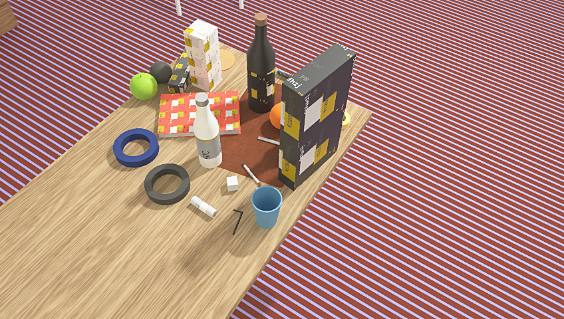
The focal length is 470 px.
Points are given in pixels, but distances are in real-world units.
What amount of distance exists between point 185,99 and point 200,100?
1.025ft

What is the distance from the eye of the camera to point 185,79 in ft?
4.495

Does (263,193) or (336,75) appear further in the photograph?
(263,193)

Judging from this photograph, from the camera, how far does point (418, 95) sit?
2.478m

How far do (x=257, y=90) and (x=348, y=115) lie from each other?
0.268 m

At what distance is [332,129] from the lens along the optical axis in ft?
3.764

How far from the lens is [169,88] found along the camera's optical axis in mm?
1367

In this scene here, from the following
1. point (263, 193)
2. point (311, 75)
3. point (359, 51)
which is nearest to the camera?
point (311, 75)

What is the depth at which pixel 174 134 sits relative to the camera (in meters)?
1.269

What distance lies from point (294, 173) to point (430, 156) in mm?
1301

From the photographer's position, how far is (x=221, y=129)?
1.274 m

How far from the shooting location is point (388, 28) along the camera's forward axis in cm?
281.9

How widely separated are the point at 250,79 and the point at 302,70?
1.051 ft

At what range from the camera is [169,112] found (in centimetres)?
130.7

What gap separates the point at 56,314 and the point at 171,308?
0.237 m

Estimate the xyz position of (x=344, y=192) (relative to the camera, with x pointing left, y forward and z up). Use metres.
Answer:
(-0.281, 2.090, -0.147)

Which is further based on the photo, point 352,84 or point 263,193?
point 352,84

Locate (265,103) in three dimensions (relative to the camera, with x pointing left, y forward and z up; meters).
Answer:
(0.046, 1.310, 0.157)

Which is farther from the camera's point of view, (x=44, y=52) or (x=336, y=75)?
(x=44, y=52)

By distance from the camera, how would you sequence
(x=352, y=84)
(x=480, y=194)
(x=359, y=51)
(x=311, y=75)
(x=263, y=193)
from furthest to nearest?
1. (x=359, y=51)
2. (x=352, y=84)
3. (x=480, y=194)
4. (x=263, y=193)
5. (x=311, y=75)

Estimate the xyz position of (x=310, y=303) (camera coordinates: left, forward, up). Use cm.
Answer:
(-11.0, 177.9, -54.8)

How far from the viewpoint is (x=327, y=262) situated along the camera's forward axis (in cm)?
188.2

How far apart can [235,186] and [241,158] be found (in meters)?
0.103
